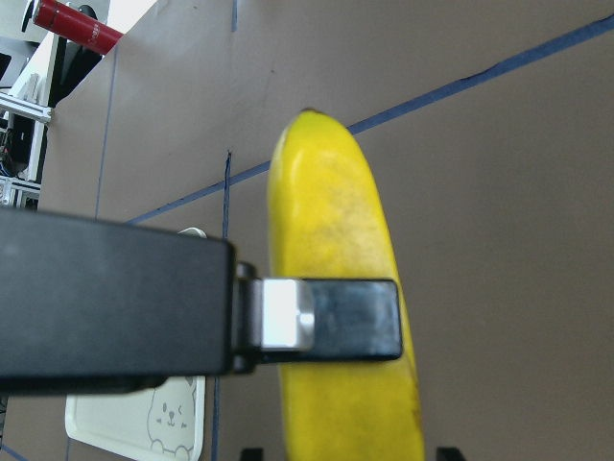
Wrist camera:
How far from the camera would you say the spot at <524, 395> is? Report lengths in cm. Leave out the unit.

25.8

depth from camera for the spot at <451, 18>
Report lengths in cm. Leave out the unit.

34.0

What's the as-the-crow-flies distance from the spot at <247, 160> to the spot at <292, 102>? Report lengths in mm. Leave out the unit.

83

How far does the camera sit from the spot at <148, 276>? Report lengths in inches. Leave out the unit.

3.2

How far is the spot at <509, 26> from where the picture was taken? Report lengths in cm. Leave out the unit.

30.5

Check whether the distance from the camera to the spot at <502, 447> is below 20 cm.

No.

